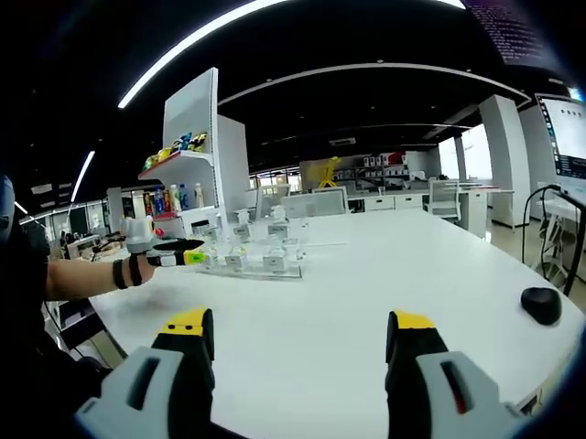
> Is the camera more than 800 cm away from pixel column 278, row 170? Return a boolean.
false
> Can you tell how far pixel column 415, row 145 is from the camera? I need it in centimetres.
It's 511.4 cm away.
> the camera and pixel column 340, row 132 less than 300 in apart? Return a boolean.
true
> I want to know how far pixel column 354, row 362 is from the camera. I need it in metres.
About 0.169 m from the camera.
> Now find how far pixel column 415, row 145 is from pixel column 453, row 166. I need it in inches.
I'd say 57.2 in.
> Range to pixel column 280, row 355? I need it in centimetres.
About 19.7 cm from the camera.
